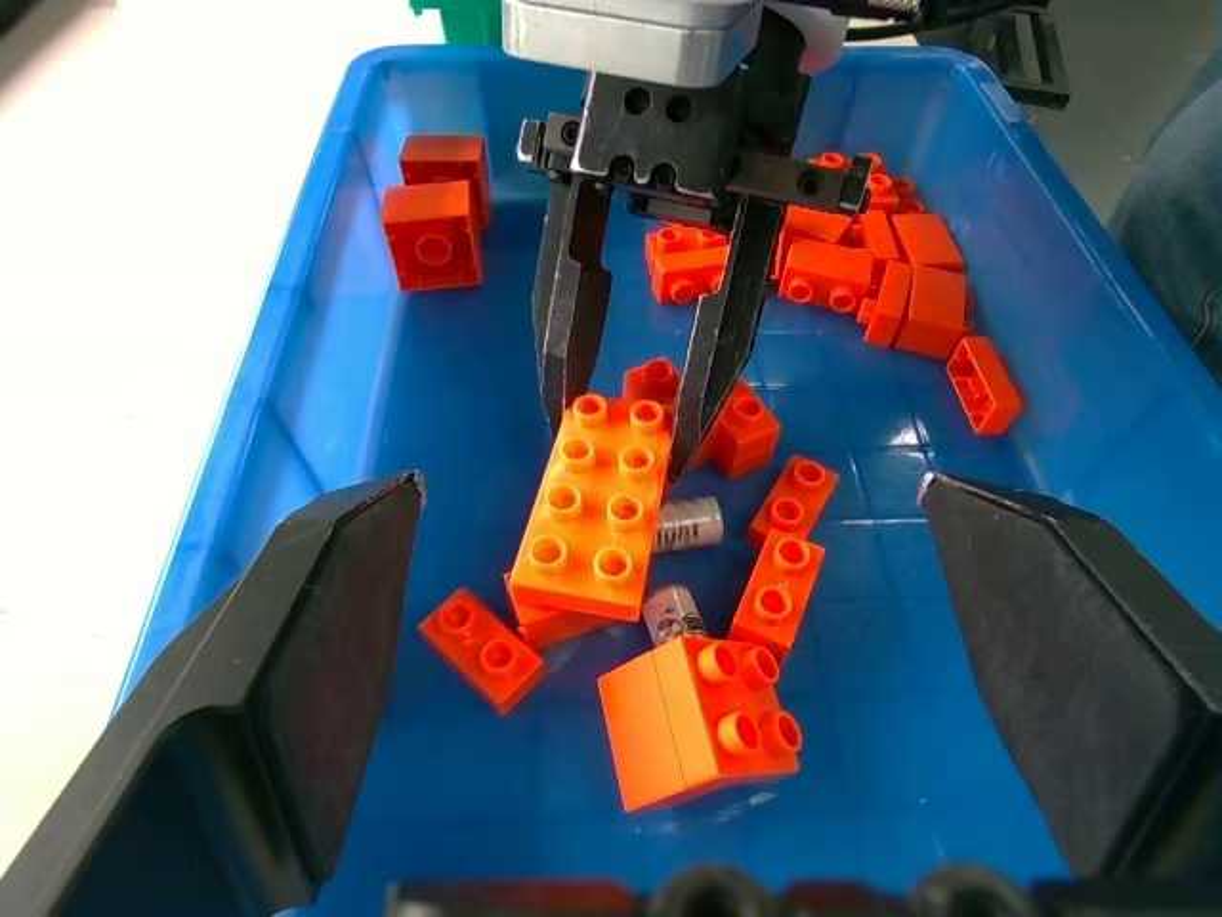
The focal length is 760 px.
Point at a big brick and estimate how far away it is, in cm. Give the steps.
Pixel: (594, 526)
Endpoints: (538, 494), (657, 516)
Apparent size = √((657 − 538)² + (516 − 494)²) = 121 px
Actual size ≈ 2.9 cm
Depth = focal length × actual size / apparent size = 760 × 2.9 / 121 = 18.2 cm
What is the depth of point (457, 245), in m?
0.27
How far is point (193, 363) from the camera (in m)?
0.24
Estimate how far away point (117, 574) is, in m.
0.20
